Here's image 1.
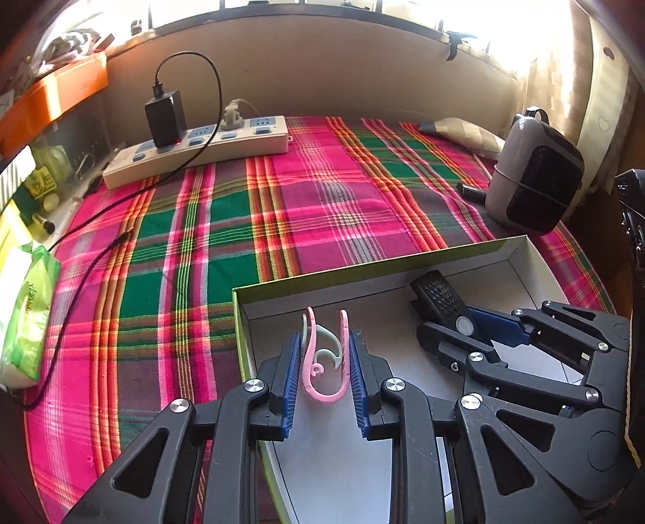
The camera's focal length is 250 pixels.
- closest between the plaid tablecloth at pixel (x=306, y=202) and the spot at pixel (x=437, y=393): The spot at pixel (x=437, y=393)
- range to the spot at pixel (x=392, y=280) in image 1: 15.2cm
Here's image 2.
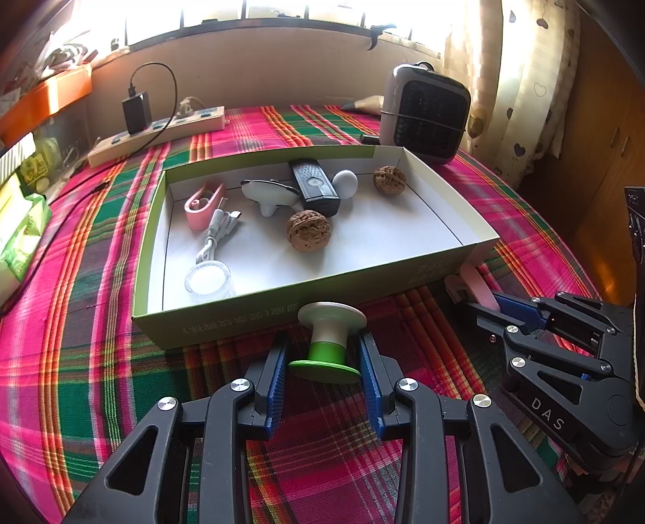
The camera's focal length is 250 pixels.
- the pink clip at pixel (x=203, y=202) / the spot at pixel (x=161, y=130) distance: 23.8cm
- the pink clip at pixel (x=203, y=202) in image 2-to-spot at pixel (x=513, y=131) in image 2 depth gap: 37.1cm
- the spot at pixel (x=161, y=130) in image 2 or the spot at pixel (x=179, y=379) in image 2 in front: The spot at pixel (x=179, y=379) in image 2
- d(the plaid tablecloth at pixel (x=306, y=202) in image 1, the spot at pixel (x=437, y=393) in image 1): 18.0cm
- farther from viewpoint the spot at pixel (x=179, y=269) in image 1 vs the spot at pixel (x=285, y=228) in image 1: The spot at pixel (x=285, y=228) in image 1
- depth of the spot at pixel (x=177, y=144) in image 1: 23.4cm
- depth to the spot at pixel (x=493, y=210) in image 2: 25.2cm
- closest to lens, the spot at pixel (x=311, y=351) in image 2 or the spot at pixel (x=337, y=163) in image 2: The spot at pixel (x=311, y=351) in image 2
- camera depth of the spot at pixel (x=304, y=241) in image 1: 18.5cm
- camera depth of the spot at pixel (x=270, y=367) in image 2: 8.9cm
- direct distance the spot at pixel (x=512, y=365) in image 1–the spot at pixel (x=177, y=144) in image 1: 39.7cm
